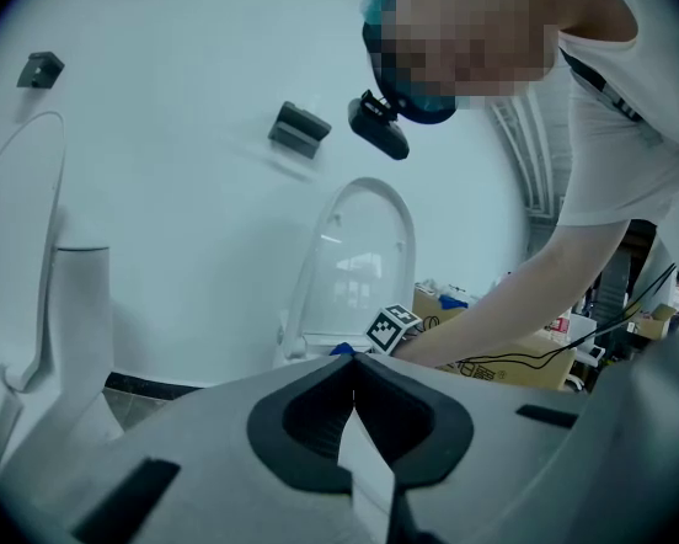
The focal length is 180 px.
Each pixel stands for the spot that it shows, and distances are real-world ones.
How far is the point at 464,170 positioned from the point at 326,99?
1.058 metres

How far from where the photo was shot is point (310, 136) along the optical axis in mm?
511

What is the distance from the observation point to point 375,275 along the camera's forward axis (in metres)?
0.572

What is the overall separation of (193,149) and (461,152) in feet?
4.865

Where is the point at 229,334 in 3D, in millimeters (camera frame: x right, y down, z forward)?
(-374, 214, 573)

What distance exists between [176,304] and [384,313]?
607 millimetres

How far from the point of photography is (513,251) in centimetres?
206.4

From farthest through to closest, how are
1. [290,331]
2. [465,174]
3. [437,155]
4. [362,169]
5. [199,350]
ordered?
1. [465,174]
2. [437,155]
3. [362,169]
4. [199,350]
5. [290,331]

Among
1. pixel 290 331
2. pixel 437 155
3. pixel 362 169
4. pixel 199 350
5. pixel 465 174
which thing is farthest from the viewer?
pixel 465 174

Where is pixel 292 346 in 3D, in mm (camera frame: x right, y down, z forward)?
(-110, 173, 412)

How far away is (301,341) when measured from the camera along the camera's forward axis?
1.435ft

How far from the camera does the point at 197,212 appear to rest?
45.8 centimetres

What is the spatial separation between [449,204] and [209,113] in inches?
49.36

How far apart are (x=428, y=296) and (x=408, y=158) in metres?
0.694

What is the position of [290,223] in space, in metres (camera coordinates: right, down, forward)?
(-0.162, -0.161, 0.598)

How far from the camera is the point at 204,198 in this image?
0.459 meters

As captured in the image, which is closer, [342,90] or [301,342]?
[301,342]

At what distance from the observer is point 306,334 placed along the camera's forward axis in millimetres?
469

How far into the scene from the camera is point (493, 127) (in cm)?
123.1

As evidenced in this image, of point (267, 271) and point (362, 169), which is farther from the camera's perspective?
point (362, 169)

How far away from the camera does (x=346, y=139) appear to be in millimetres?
618

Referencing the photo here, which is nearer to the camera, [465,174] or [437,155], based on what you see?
[437,155]

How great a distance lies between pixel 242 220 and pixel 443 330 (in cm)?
58.2
